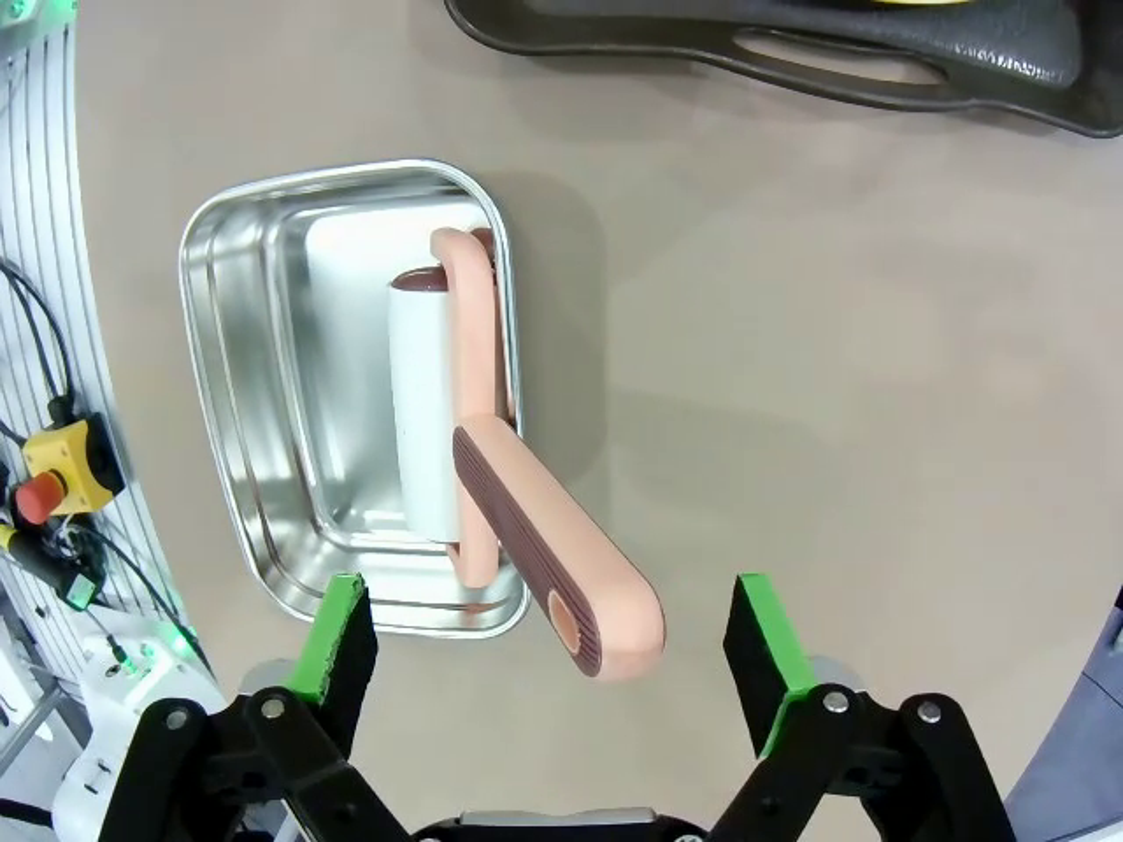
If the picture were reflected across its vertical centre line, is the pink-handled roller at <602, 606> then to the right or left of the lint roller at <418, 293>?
left
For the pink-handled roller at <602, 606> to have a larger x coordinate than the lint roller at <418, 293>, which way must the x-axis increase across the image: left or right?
right
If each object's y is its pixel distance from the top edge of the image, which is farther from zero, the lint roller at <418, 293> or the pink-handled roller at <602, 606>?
the pink-handled roller
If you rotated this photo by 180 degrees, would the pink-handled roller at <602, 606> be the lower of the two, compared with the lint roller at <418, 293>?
no
